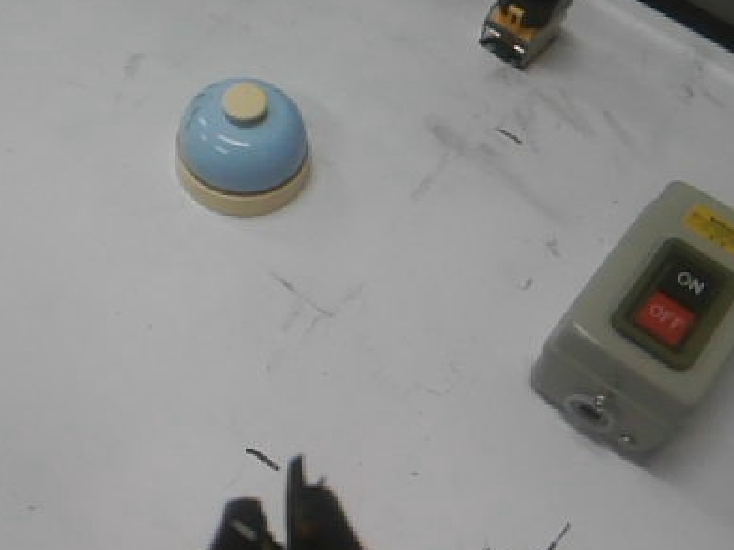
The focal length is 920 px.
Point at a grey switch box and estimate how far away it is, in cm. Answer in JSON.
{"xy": [633, 359], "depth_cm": 33.9}
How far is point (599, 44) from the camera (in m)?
0.492
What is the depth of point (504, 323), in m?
0.402
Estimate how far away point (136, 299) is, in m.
0.395
